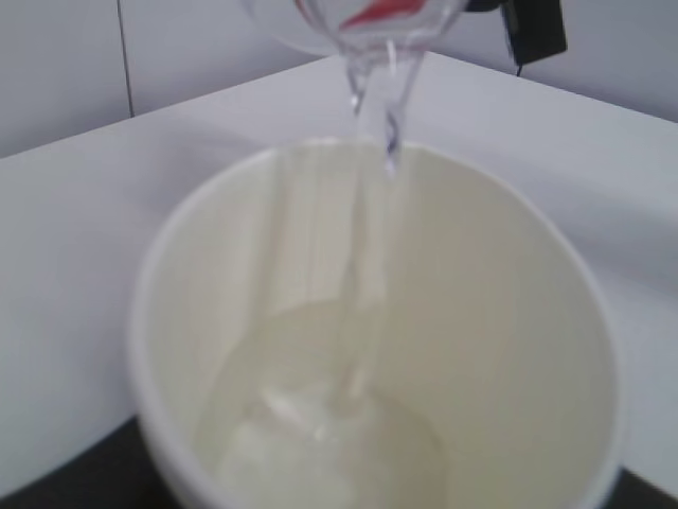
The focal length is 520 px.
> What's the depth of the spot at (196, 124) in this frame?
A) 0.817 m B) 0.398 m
B) 0.398 m
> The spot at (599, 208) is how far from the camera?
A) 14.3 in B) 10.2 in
A) 14.3 in
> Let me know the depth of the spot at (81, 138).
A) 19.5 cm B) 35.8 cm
B) 35.8 cm
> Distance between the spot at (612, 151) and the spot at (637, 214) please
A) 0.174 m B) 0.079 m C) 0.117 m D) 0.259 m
C) 0.117 m
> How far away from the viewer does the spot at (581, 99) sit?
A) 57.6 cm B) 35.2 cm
A) 57.6 cm
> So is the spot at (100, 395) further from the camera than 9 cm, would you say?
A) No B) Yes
B) Yes
